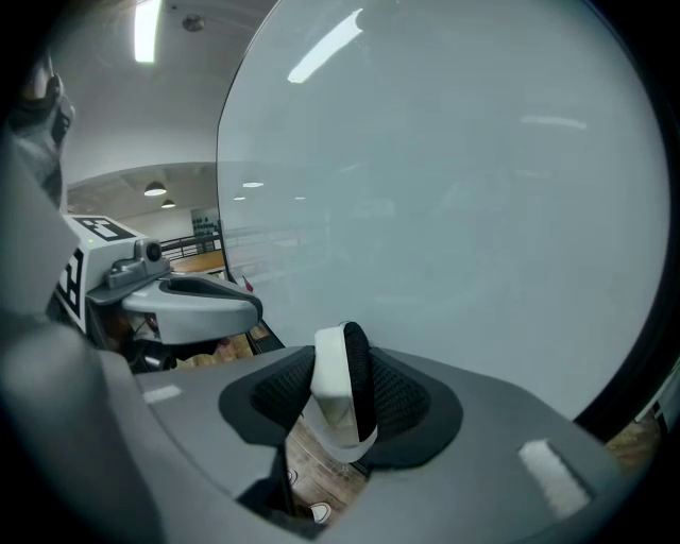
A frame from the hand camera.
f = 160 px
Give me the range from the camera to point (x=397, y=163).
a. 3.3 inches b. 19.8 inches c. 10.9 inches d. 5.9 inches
a
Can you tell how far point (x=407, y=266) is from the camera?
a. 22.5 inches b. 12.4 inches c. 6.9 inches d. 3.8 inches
d
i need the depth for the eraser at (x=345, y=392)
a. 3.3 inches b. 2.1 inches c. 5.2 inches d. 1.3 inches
a
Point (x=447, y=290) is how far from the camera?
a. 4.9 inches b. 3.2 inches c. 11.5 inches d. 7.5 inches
b
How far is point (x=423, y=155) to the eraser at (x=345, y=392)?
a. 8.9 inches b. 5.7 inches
b
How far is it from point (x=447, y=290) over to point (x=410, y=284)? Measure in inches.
0.9 inches
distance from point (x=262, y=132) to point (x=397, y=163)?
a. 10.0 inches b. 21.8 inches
a
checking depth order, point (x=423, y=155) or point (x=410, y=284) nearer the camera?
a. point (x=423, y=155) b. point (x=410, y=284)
a
